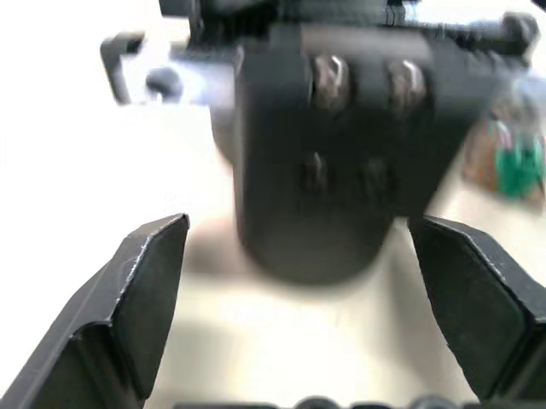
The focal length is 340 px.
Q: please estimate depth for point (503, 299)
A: 61 mm
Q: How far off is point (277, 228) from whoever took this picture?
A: 77 mm
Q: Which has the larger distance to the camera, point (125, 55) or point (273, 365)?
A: point (273, 365)
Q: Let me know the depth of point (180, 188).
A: 115 mm
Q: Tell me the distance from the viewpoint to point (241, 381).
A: 82 mm
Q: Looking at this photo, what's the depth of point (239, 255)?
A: 103 mm
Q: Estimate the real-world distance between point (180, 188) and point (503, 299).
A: 94 mm
